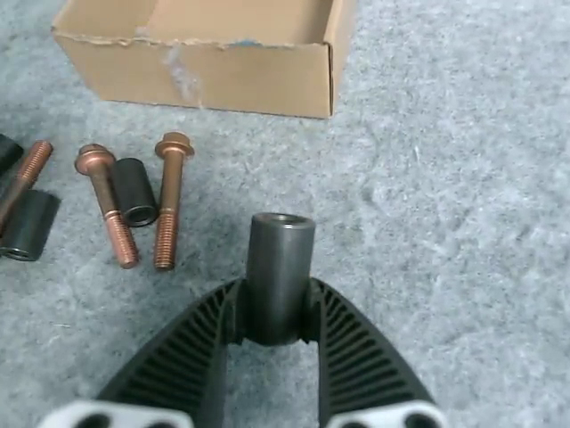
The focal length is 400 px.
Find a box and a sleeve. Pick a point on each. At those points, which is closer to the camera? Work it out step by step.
Box: pixel (196, 76), depth ≈ 21.2 cm
Sleeve: pixel (280, 267), depth ≈ 11.8 cm
Compare the depths: 11.8 < 21.2
Answer: sleeve
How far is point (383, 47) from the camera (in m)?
0.255
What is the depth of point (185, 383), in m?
0.083
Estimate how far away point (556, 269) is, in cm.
17.8
